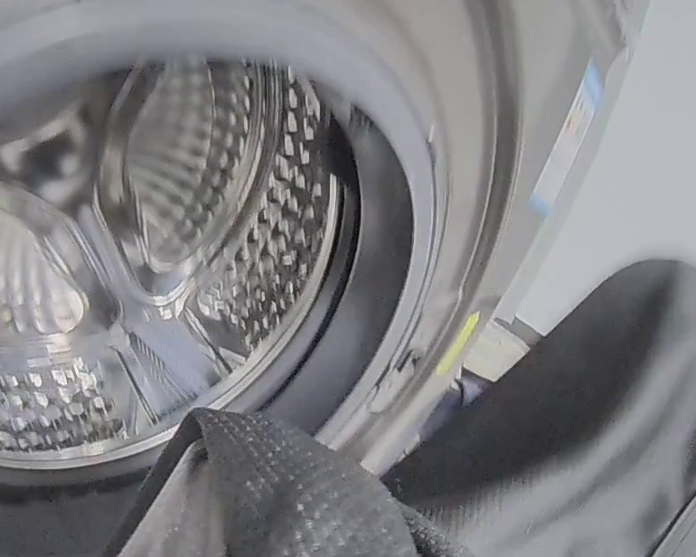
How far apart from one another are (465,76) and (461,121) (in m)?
0.025

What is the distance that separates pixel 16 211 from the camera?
1.172 ft

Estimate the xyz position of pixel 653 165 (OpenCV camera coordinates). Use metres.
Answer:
(1.508, -0.479, 2.126)

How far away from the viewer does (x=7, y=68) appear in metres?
0.083

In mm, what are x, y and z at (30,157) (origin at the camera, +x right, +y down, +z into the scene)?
(-274, -100, 337)

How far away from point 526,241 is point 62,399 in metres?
0.455

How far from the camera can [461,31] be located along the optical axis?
0.201m

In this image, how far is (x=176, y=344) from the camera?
0.491m

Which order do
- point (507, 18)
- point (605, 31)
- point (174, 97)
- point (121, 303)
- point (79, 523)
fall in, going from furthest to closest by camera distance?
point (121, 303)
point (174, 97)
point (605, 31)
point (79, 523)
point (507, 18)

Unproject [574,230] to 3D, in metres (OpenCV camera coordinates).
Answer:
(1.155, -0.212, 2.350)

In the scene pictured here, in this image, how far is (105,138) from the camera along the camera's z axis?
0.370 m

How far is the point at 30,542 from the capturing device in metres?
0.211

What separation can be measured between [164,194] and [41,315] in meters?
0.185

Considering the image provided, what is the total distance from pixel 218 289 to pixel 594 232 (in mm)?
2250

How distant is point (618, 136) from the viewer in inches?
86.34

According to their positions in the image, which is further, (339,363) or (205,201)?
(205,201)

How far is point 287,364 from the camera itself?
1.148 feet

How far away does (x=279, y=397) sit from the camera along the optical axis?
0.344 meters

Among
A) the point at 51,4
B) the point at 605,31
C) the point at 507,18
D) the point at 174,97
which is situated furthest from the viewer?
the point at 174,97

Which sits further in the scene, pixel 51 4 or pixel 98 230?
pixel 98 230

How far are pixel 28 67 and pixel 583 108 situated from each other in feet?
1.195

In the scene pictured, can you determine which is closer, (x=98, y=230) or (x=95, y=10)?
(x=95, y=10)

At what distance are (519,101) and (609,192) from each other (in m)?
2.350
